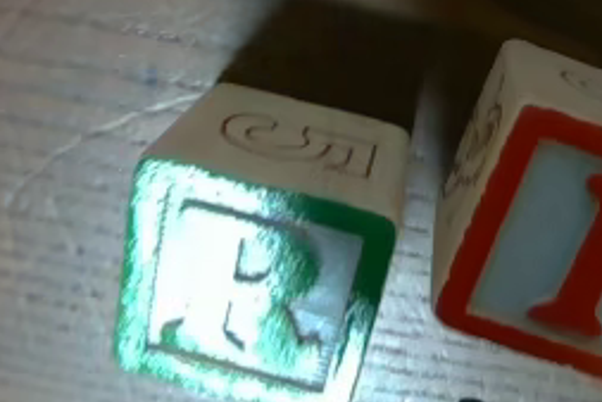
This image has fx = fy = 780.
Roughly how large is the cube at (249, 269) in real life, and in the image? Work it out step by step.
Actual size ≈ 4.0 cm
Edges: (218, 395), (291, 101)
Size in pixels = √((291 - 218)² + (395 - 101)²) = 303 px
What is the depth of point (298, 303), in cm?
8.7
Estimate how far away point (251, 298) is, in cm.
8.7
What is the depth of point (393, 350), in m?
0.13
